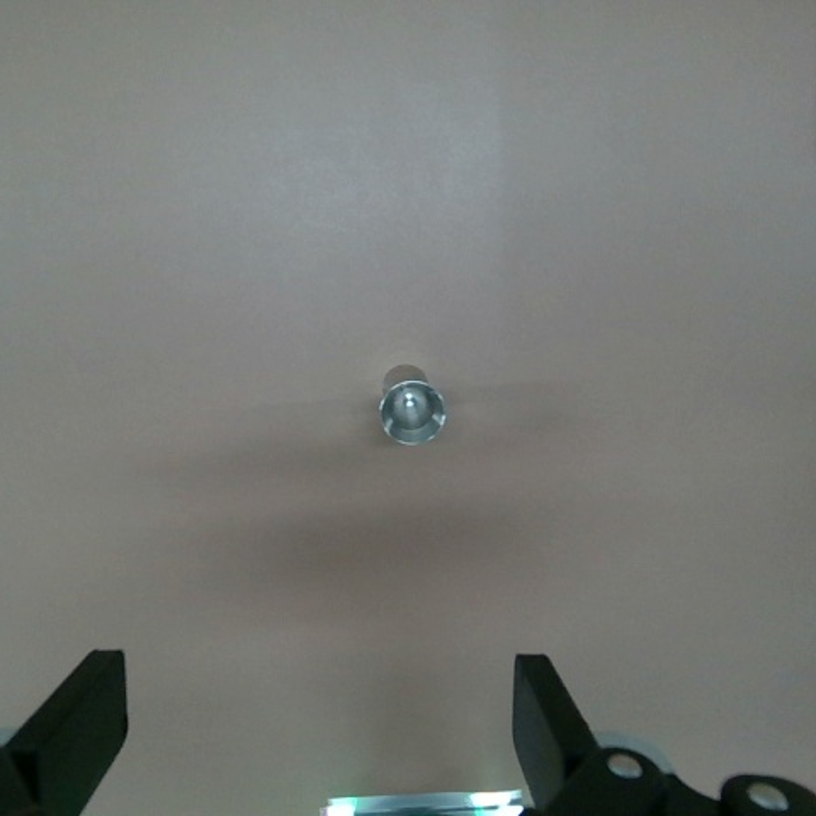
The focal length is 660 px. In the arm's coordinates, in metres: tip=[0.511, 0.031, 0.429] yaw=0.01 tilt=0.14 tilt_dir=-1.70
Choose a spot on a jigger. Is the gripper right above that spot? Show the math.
Jigger: pixel (412, 410)
Going straight down, the gripper lands at: (362, 375)
Offset right in the image ~ 0.041 m
Offset up in the image ~ -0.017 m
Image right, in the arm's axes = (cos(yaw), sin(yaw)) = (cos(0.01), sin(0.01)) = (1.000, 0.010)
Image up, in the arm's axes = (-sin(yaw), cos(yaw)) = (-0.010, 1.000)
Move = offset right * image right + offset up * image up = 0.041 * (1.000, 0.010) + (-0.017) * (-0.010, 1.000) = (0.041, -0.017) m
Target = tip + move = (0.511, 0.031) + (0.041, -0.017) = (0.552, 0.014) m
Length of the move = sqrt(0.041**2 + (-0.017)**2) = 0.044 m
Lined up (within 0.02 m)? 0.044 >= 0.02, so no
